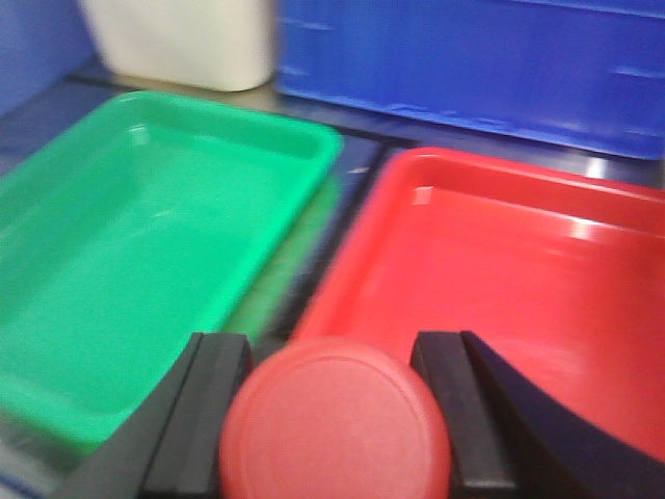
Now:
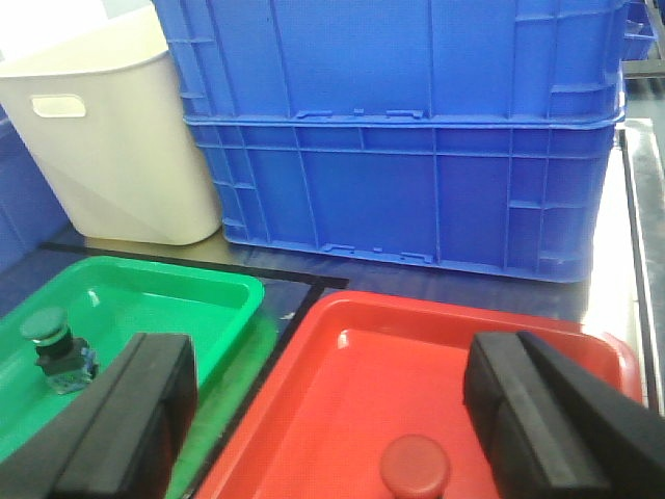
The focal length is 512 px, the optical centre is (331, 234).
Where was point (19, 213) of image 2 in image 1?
[45, 36]
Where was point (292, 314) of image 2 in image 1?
[361, 169]
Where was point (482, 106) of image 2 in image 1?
out of view
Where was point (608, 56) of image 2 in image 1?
out of view
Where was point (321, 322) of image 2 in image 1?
[405, 175]
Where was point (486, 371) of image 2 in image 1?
on the gripper
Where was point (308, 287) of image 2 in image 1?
[374, 145]
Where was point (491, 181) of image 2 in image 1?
[601, 42]
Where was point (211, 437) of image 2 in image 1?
[300, 272]
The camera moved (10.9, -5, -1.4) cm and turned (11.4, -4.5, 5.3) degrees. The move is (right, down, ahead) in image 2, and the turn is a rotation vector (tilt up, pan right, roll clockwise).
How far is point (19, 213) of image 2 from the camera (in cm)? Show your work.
Same point in image 1: (45, 36)
Lens distortion: small
Without the rotation = (45, 36) rotated by (-11.4, 4.5, -5.3) degrees = (97, 174)
Parallax in x = 97 − 19 = 78 px
Pixels from centre = 97 − 331 = -234 px
Depth = (focal length × move right − pixels from centre × move ahead) ÷ parallax = (512 × 10.9 − (-234) × (-1.4)) ÷ 78 = (5580.8 − 327.6) ÷ 78 = 5253.2 ÷ 78 = 67.3 cm
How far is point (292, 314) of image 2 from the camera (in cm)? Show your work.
Same point in image 1: (361, 169)
Lens distortion: small
Without the rotation = (361, 169) rotated by (-11.4, 4.5, -5.3) degrees = (400, 267)
Parallax in x = 400 − 292 = 108 px
Pixels from centre = 400 − 331 = 69 px
Depth = (focal length × move right − pixels from centre × move ahead) ÷ parallax = (512 × 10.9 − 69 × (-1.4)) ÷ 108 = (5580.8 − (-96.6)) ÷ 108 = 5677.4 ÷ 108 = 52.6 cm
